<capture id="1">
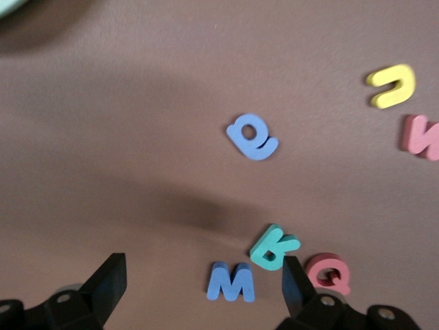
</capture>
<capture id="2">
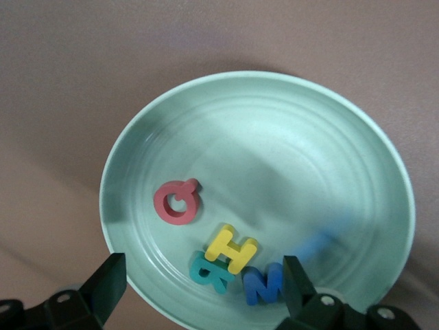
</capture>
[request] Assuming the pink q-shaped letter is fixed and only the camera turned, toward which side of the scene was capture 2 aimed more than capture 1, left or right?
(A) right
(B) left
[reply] A
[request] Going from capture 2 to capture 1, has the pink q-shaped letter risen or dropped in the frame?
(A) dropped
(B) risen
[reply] A
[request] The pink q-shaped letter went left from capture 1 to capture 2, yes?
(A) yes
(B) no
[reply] A
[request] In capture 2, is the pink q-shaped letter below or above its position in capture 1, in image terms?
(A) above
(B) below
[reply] A
